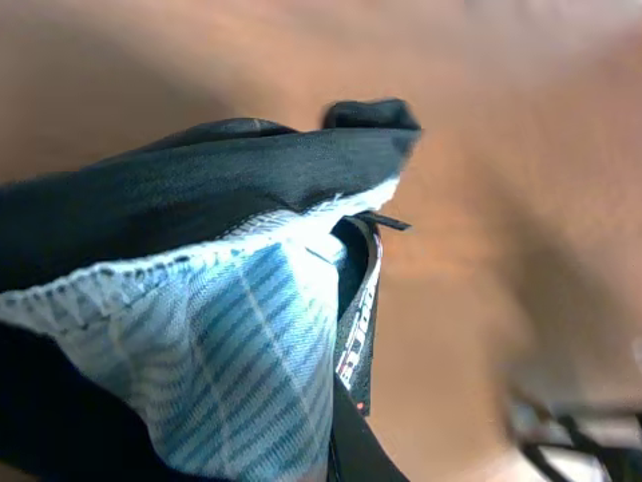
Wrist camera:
Along the camera's viewing axis, the surface at (169, 131) is 26.2 cm out.
The camera sees the surface at (27, 44) at a depth of 22.9 cm.
Between the surface at (281, 56) and the surface at (109, 155), the one that comes first in depth is the surface at (109, 155).
The distance from the camera to the surface at (230, 62) is 29.5 cm.
